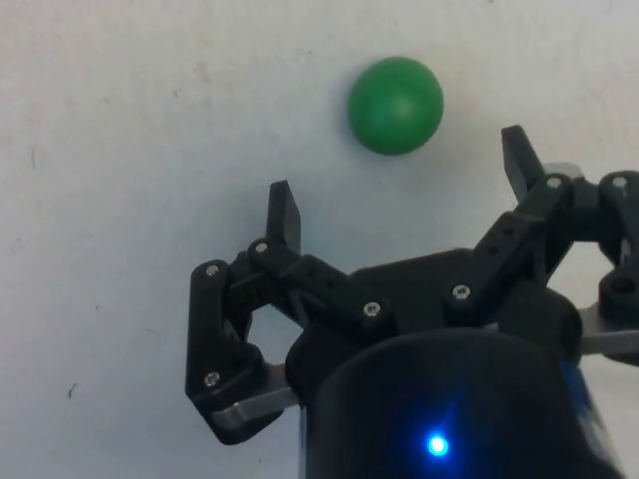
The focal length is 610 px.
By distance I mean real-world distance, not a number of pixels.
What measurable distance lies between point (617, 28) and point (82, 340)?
1.139 feet

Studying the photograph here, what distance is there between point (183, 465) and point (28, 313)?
0.175m

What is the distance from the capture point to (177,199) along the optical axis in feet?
1.084

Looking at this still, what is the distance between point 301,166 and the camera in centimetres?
32.2

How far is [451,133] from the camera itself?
12.45 inches

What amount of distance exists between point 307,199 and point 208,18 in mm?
105

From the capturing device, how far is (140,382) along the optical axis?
1.352 ft

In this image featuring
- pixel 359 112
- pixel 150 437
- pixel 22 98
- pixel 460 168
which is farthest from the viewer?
pixel 150 437

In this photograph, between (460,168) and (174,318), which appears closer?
(460,168)

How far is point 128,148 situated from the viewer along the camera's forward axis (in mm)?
311

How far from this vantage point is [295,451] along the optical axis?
1.544 ft

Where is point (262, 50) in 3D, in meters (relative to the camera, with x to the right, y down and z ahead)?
(-0.028, -0.094, 0.286)

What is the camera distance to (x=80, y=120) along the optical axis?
301 mm

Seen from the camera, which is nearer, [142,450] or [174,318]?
[174,318]

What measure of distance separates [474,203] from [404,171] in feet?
0.152

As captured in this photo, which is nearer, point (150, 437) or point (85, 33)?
point (85, 33)

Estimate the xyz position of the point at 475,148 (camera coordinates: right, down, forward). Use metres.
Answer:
(0.082, -0.054, 0.322)

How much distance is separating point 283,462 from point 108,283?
0.208 meters

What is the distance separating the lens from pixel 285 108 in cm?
30.3

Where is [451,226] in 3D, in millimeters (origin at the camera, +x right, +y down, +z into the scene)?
(75, -14, 350)

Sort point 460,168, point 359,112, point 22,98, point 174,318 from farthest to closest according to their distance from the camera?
1. point 174,318
2. point 460,168
3. point 22,98
4. point 359,112

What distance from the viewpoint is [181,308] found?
0.376 m

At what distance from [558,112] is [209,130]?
0.178 m
